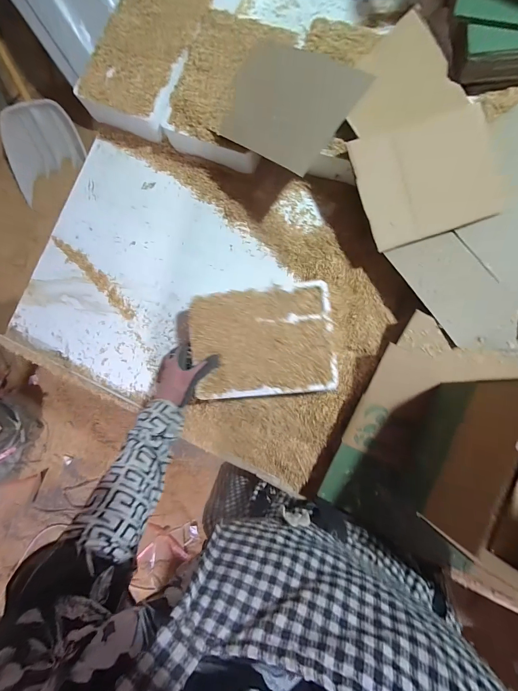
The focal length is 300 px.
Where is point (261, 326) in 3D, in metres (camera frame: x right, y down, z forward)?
(0.005, -0.033, 0.512)

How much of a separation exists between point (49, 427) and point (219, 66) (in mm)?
1586

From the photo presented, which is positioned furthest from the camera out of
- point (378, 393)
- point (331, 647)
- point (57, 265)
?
point (57, 265)

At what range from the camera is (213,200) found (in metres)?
0.61

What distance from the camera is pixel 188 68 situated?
56.7 centimetres

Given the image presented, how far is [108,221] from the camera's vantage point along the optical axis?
2.124ft

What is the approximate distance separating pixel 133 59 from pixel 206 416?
0.70 metres

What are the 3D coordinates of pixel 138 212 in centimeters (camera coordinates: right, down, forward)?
(-25.4, -28.1, 63.4)

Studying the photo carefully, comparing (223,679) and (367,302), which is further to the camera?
(367,302)

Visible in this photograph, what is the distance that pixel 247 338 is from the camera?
20.08 inches

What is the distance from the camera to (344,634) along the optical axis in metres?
0.20

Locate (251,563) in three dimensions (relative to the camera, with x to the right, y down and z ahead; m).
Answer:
(-0.006, 0.172, 0.238)

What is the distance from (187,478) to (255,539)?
1.31m

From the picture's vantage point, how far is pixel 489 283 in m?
0.53

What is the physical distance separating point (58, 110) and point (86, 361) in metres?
1.41

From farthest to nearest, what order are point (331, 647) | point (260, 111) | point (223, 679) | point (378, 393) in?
point (260, 111)
point (378, 393)
point (331, 647)
point (223, 679)

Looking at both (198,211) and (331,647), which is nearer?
(331,647)

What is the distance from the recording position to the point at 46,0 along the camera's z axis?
1.19m

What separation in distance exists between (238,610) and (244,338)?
1.185 ft

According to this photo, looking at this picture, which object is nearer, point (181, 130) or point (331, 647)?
point (331, 647)

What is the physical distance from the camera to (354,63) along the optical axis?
0.53m

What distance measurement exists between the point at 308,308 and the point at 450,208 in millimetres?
364

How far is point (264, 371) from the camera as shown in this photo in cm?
50.8
